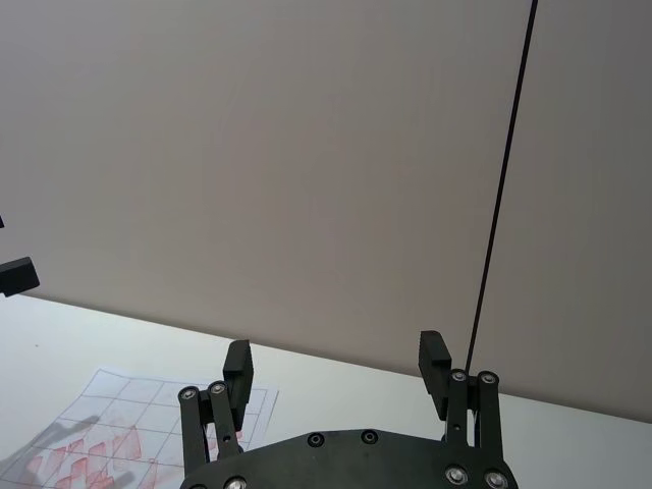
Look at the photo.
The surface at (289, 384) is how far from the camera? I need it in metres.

0.435 m

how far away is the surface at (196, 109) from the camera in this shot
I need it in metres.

0.437 m

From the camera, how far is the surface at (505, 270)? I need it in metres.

0.413 m

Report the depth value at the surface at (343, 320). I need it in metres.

0.467 m

